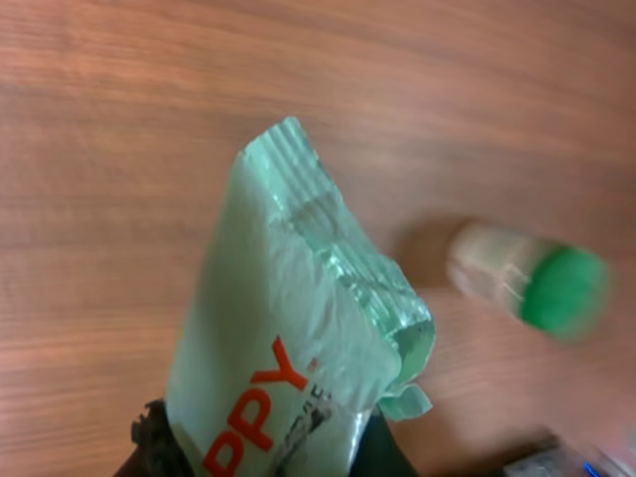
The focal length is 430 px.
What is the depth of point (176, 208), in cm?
24.3
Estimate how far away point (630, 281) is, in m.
0.484
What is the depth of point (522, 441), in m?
0.489
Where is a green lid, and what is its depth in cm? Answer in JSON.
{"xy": [567, 285], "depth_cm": 29.2}
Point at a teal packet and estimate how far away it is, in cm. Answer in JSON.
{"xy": [305, 345], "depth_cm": 7.8}
